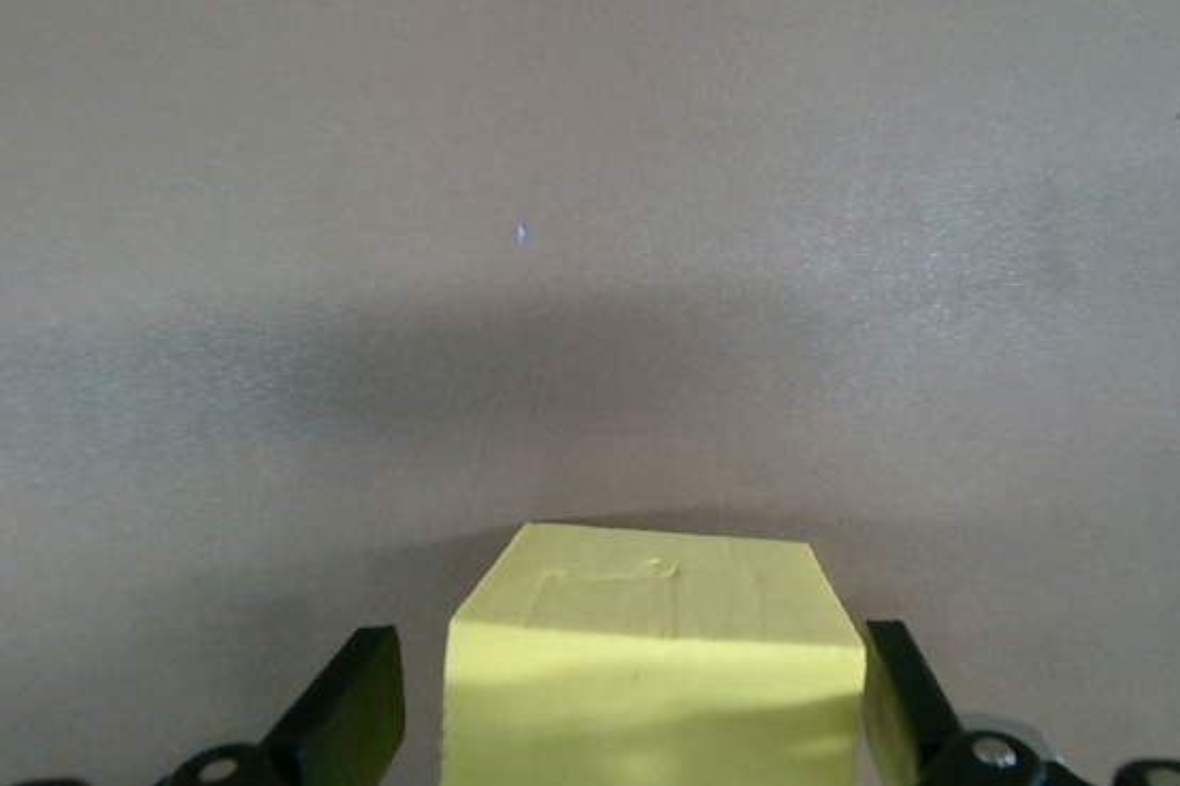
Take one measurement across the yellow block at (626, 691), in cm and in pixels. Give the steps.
Real size ≈ 6.0 cm
Edge pixels: (445, 684), (860, 701)
Size in the image = √((860 - 445)² + (701 - 684)²) = 415 px
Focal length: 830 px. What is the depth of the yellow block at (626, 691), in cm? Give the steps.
Depth = focal length × real size / size in the image = 830 × 6.0 / 415 = 12.0 cm
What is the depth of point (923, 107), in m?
0.18
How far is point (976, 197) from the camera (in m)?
0.18
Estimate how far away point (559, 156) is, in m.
0.18
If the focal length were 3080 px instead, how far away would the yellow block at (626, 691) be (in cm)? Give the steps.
Depth = focal length × real size / size in the image = 3080 × 6.0 / 415 = 44.5 cm
